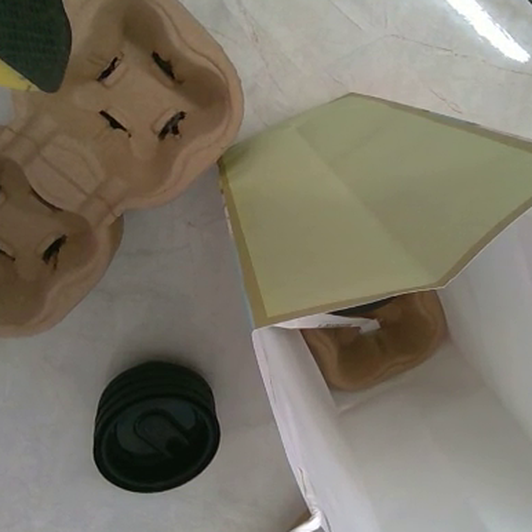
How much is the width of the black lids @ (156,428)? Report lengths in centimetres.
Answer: 8.8
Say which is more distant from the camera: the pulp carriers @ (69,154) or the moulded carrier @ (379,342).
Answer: moulded carrier
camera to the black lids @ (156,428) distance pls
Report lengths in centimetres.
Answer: 41.0
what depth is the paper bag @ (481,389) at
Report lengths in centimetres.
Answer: 38.2
